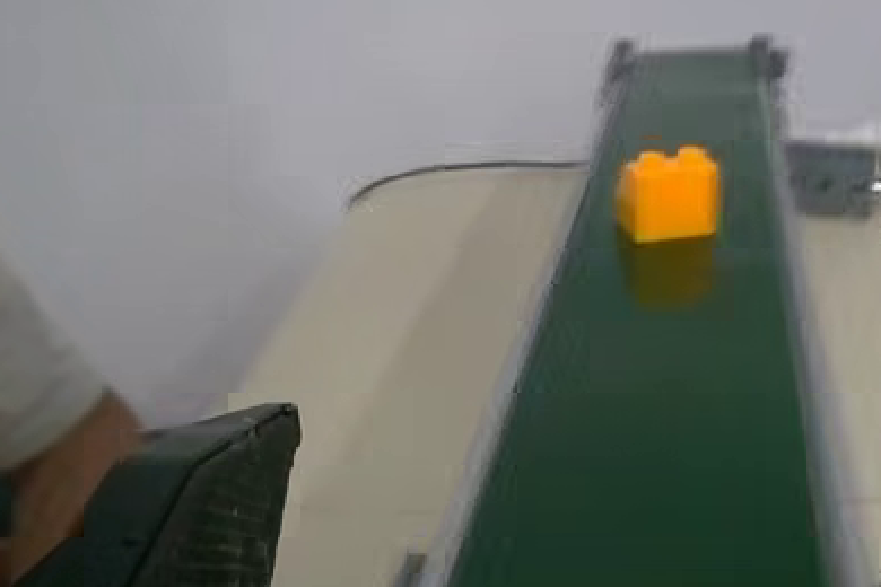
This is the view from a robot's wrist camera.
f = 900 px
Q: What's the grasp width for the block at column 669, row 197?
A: My estimate is 0.039 m.
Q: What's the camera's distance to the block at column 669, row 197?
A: About 0.331 m.
